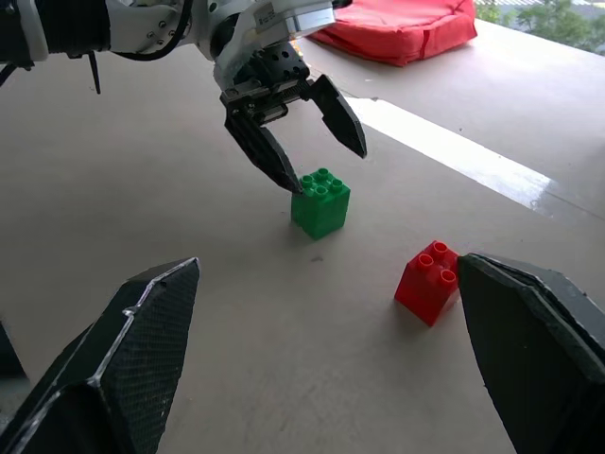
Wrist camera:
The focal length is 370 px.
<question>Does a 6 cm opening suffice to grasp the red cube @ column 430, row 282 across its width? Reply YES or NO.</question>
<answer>YES</answer>
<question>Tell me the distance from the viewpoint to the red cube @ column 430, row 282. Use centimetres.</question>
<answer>21.4 cm</answer>
